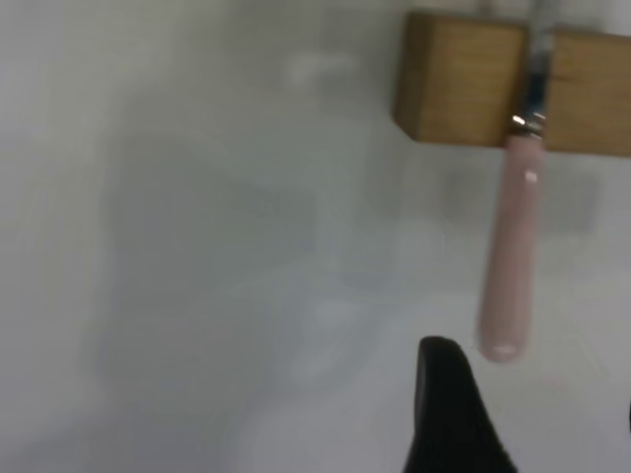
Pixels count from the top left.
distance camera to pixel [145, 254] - 0.192 meters
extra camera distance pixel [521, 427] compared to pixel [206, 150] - 0.054 meters
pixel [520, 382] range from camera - 0.227 meters
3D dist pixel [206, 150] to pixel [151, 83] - 0.024 meters
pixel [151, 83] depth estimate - 0.173 meters
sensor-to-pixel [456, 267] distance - 0.206 meters
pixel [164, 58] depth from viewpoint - 0.171 meters
